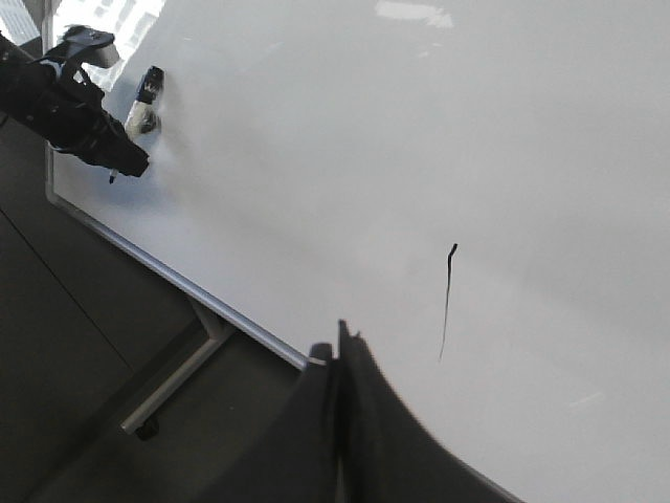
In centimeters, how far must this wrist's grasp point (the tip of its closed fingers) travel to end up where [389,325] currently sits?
33.9

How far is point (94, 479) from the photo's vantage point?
1.185 meters

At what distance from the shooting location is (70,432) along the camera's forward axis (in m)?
1.158

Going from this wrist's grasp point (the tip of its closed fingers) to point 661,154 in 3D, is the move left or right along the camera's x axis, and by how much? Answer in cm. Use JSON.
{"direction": "right", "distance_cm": 18.9}

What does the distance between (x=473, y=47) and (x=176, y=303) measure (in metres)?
1.045

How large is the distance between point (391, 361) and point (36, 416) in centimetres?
93.2

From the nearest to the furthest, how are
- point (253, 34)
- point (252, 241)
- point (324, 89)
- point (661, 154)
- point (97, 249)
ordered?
point (661, 154) → point (324, 89) → point (253, 34) → point (252, 241) → point (97, 249)

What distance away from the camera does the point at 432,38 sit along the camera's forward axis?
0.378 m

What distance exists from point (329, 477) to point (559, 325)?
0.333m

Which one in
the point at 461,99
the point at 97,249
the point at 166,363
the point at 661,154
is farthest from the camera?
the point at 166,363

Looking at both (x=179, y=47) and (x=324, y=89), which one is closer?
(x=324, y=89)

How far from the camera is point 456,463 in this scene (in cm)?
6.9

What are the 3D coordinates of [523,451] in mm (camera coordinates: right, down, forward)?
(146, 161, 395)

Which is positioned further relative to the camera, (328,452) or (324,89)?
(324,89)

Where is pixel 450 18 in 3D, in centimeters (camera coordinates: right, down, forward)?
(8.4, -15.6, 36.7)

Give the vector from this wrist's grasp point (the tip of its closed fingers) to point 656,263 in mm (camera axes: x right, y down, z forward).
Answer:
(193, -17, 198)

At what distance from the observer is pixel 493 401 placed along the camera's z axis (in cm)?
40.2

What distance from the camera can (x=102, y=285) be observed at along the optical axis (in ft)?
3.456

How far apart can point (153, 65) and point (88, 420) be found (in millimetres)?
929

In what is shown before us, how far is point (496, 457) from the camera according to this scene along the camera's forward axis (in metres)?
0.411

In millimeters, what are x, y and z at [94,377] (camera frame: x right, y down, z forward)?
(-522, 305, 1146)

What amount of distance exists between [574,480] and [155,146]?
0.528 meters

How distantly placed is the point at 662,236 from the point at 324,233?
262 millimetres

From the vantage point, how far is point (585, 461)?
36.6 centimetres

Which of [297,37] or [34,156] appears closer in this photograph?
[297,37]

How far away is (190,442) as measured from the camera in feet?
3.985

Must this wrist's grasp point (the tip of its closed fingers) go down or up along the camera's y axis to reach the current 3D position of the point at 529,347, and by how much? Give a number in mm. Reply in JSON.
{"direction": "down", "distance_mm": 46}
